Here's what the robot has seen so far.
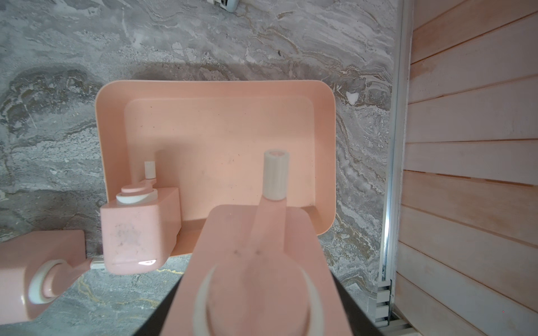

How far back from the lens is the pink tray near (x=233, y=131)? ~25.9 cm
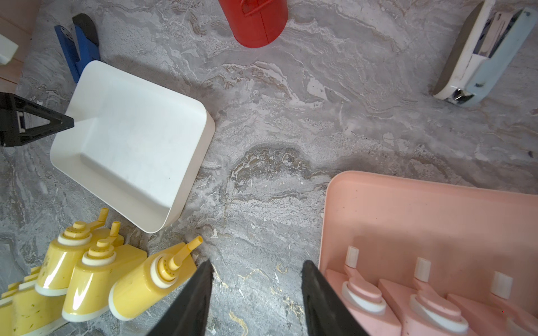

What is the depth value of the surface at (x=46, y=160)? ~39.7 cm
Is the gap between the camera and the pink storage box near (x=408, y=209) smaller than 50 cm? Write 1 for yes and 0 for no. 1
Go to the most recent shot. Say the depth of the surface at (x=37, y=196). ~39.1 cm
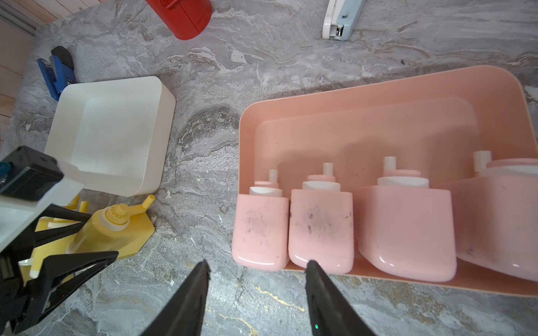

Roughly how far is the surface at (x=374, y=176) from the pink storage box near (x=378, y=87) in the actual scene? ~9.4 cm
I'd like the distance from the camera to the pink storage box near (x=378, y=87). ~20.5 cm
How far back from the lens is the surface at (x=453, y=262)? ~13.2 cm
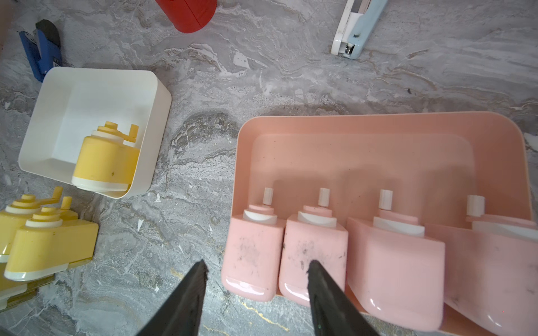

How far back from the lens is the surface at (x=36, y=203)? ~28.8 cm
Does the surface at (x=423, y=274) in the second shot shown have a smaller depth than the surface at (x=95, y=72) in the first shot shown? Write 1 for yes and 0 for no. 1
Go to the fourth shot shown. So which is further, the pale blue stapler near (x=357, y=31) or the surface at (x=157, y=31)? The surface at (x=157, y=31)
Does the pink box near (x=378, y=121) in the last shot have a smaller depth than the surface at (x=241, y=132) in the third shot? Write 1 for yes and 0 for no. 1
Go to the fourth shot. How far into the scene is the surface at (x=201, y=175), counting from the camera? ~28.6 cm
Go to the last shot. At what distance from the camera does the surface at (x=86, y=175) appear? ~23.0 cm
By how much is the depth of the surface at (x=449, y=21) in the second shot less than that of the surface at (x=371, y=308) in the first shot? 10.2 cm
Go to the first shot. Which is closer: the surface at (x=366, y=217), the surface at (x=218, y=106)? The surface at (x=218, y=106)
